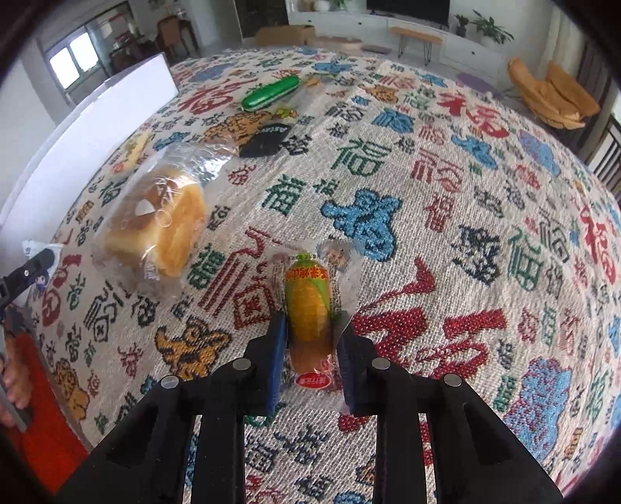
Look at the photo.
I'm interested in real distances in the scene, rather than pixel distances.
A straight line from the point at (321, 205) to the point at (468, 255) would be 115 millimeters long.
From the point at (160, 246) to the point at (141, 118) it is 337 millimeters.
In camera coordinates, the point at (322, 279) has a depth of 117 millimeters.
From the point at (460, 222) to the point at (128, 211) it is 235 millimeters.
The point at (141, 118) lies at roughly 283 millimeters from the camera.
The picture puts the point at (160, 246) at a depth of 128 millimeters.
